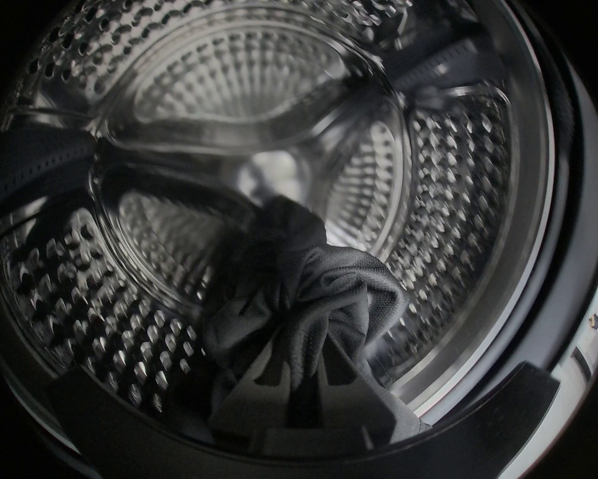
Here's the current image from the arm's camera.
Operator: Pixel x=167, y=147 — depth? Use a full sentence.
Robot: Relative to the camera, pixel x=167, y=147 sits at a depth of 13.3 centimetres.
Operator: Is pixel x=386, y=237 further away from the camera than pixel x=165, y=289? Write 1 for yes and 0 for no.
Robot: 1
Operator: Find the depth of pixel x=340, y=95. Use a full sentence.
Robot: The distance between the lens and pixel x=340, y=95 is 16.5 centimetres.
Operator: the depth at pixel x=415, y=120? Use a full sentence.
Robot: The camera is separated from pixel x=415, y=120 by 18.9 centimetres.
